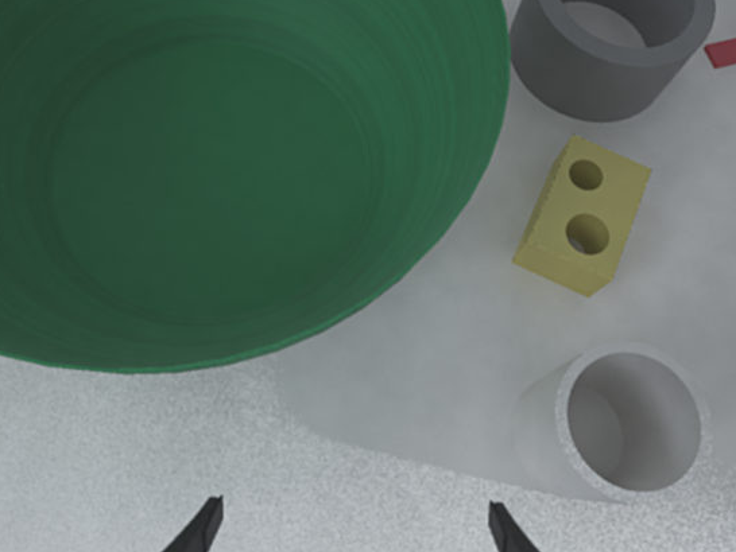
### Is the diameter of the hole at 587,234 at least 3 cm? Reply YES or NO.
NO.

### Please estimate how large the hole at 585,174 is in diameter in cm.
2 cm.

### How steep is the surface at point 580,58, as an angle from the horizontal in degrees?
89 deg.

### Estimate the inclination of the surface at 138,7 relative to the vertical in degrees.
31 deg.

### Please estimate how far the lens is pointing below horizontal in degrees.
70 deg.

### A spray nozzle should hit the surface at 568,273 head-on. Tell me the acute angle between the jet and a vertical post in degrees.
90 deg.

